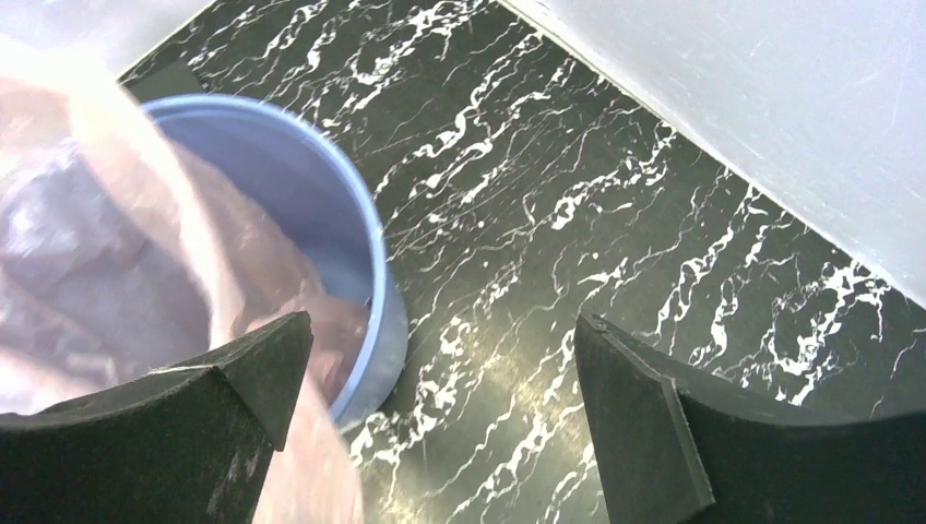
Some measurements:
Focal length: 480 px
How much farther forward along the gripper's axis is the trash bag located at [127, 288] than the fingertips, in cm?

Approx. 12.4 cm

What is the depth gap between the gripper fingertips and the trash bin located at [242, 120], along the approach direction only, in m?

Approx. 0.181 m

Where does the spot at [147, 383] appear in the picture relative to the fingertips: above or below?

Below

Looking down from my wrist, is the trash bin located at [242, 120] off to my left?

Yes

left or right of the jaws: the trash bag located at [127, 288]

Left

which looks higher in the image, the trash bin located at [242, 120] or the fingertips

The trash bin located at [242, 120]

